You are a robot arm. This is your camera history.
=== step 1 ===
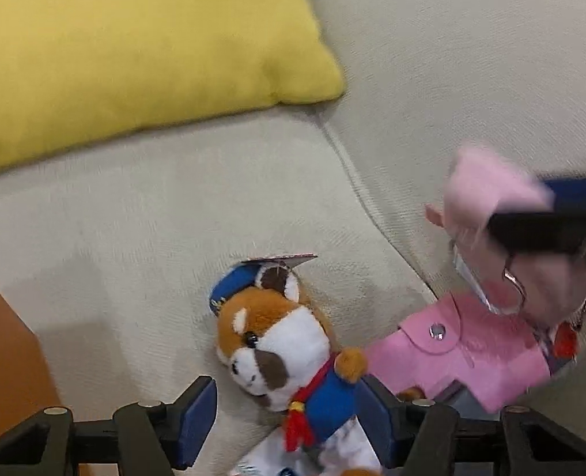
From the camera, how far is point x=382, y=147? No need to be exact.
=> 35 centimetres
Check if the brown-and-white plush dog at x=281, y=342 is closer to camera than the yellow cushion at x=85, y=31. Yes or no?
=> Yes
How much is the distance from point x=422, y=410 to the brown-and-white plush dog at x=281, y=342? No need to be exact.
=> 10 centimetres
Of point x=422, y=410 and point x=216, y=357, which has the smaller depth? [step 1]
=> Point x=422, y=410
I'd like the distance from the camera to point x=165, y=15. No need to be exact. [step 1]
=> 31 centimetres
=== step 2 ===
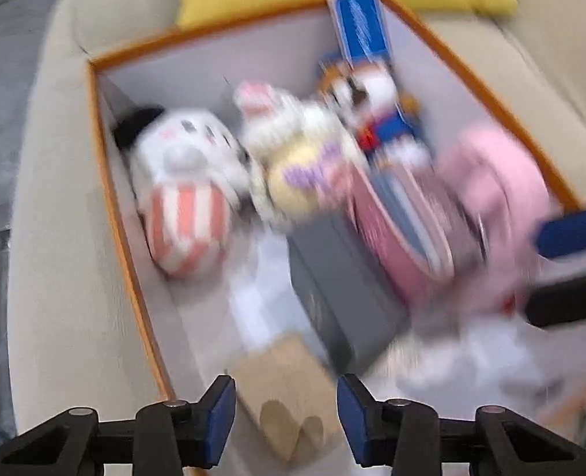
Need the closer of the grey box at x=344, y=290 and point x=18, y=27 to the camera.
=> The grey box at x=344, y=290
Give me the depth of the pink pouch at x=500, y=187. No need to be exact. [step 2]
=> 18 centimetres
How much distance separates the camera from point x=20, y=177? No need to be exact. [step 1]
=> 28 centimetres
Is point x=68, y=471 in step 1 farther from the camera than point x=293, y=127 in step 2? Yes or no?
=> No
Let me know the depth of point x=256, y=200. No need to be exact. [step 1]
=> 30 centimetres
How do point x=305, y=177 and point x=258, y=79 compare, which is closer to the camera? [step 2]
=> Point x=305, y=177
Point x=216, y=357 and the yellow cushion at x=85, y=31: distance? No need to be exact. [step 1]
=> 27 centimetres
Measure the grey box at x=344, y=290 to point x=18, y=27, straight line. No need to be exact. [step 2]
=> 159 centimetres
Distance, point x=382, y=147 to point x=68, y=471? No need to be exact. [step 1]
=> 33 centimetres
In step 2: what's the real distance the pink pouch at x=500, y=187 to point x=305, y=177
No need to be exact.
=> 11 centimetres
